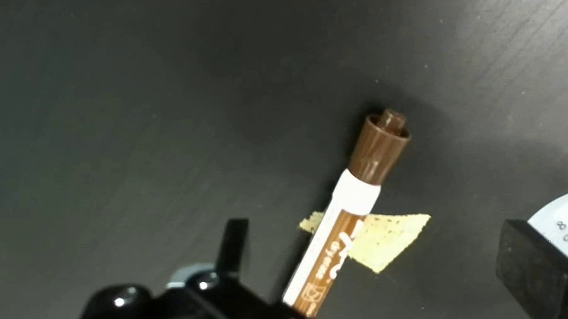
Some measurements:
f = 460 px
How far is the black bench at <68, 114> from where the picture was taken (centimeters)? It's about 18.1 centimeters away.
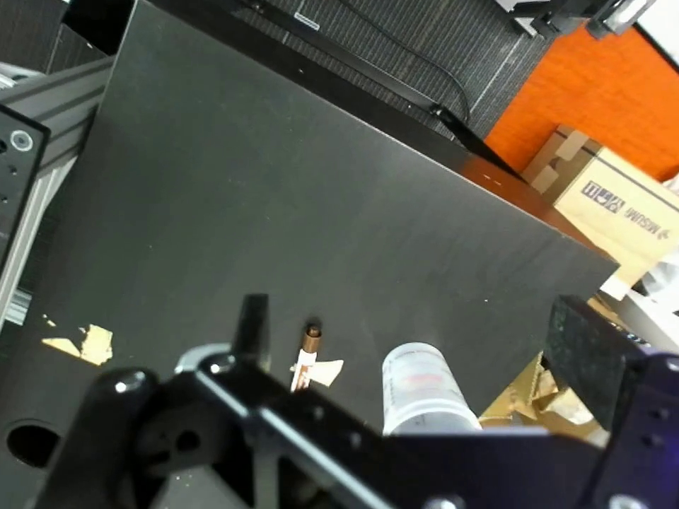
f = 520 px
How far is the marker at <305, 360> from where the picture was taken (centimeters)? It's about 54.3 centimeters away.
